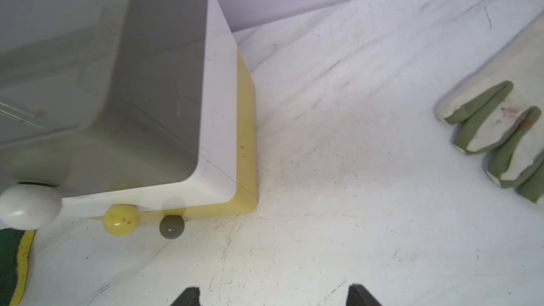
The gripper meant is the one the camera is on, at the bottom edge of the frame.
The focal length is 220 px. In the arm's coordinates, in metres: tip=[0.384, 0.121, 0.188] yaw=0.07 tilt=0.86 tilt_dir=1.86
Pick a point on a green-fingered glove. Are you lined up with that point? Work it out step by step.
Green-fingered glove: at (518, 107)
Going straight down, the gripper lands at: (309, 277)
Gap right in the picture ≈ 0.242 m
Gap up in the picture ≈ 0.166 m
Picture right, in the arm's axes = (cos(yaw), sin(yaw)) = (cos(0.07), sin(0.07)) = (0.998, 0.070)
Picture up, in the arm's axes = (-sin(yaw), cos(yaw)) = (-0.070, 0.998)
Move = gap right × picture right + gap up × picture up = 0.242 × (0.998, 0.070) + 0.166 × (-0.070, 0.998) = (0.230, 0.183) m
Goal = tip + move = (0.384, 0.121) + (0.230, 0.183) = (0.614, 0.304) m
Distance to move = √(0.230² + 0.183²) = 0.294 m
Lined up (within 0.02 m)? 0.294 ≥ 0.02, so no
